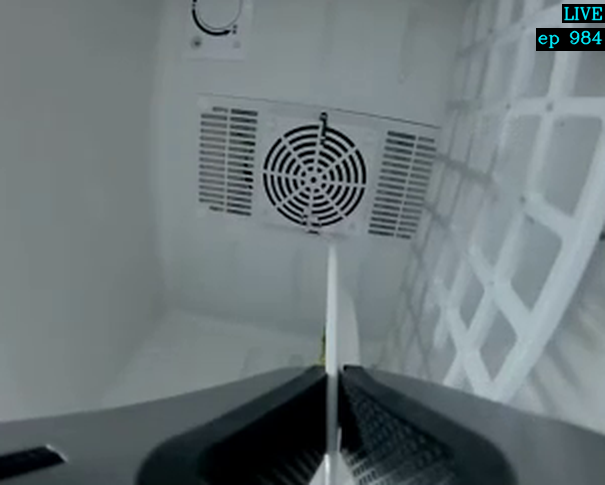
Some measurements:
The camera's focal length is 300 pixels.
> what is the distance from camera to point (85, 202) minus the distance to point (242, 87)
about -1.2 in
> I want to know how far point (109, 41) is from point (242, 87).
about 3.9 in
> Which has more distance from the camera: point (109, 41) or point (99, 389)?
point (99, 389)
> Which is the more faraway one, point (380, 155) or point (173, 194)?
point (173, 194)
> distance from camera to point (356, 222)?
about 9.6 in
